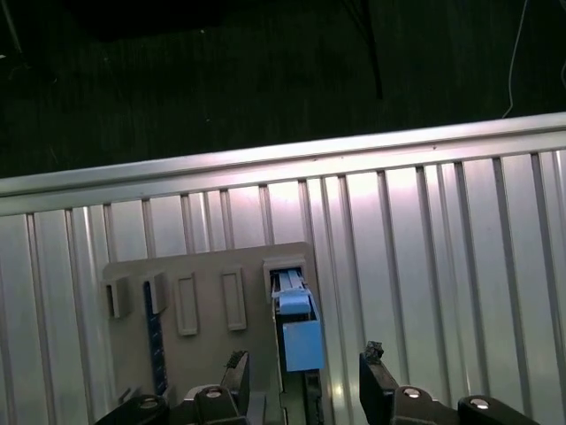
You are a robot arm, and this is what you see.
**Please report the distance between the lens and the spot at pixel column 217, row 253.**
342 millimetres.

**Give the depth of the spot at pixel column 380, row 299 relative to the camera.**
350 millimetres.

**Depth order question: does the spot at pixel column 483, row 173 come after the spot at pixel column 489, row 112 going away from the camera? Write 1 for yes and 0 for no.**
0

**Estimate the camera's range to the spot at pixel column 41, row 141.**
1176 millimetres.

**please estimate depth for the spot at pixel column 226, row 119**
1174 millimetres.

**dist the spot at pixel column 380, row 299 to the spot at pixel column 226, row 119?**
962 millimetres.

**how far away is the spot at pixel column 438, row 383 from the camera in this shot**
349 millimetres.

**What is the direct line distance between the spot at pixel column 438, row 383 and the spot at pixel column 41, row 141?**
1349 millimetres.

